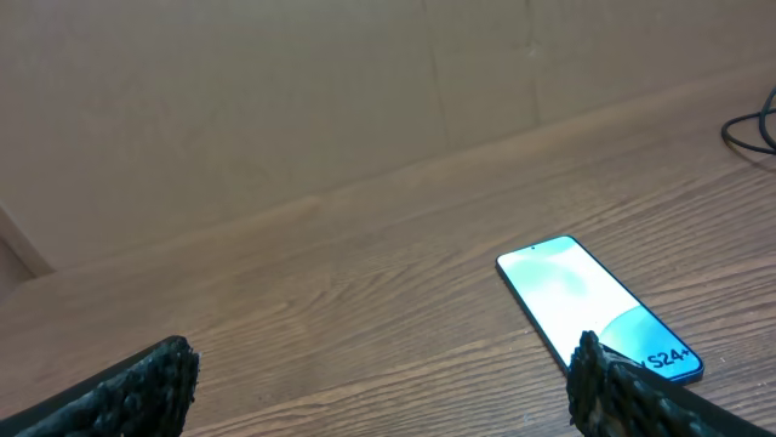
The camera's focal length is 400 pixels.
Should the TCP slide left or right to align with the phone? right
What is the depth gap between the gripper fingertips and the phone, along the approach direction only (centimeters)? roughly 17.3 cm
